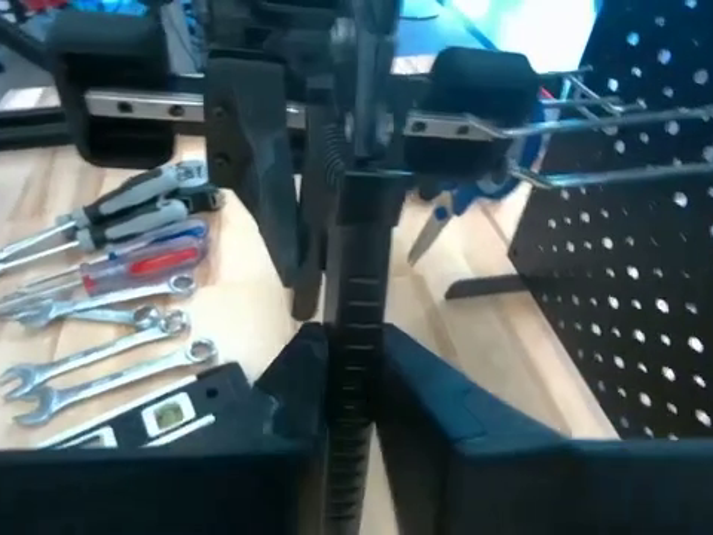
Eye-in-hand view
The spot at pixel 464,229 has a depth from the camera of 48.3 cm.
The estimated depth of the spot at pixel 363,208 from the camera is 8.8 cm.
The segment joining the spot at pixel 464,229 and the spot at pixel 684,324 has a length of 24.4 cm.
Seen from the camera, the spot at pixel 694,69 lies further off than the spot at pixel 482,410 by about 16.5 cm.
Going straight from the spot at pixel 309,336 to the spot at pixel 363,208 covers 2.8 cm.
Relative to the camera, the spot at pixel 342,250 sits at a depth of 9.0 cm.
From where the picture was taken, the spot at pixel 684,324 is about 25.7 cm away.
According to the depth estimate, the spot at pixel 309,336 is 9.7 cm from the camera.
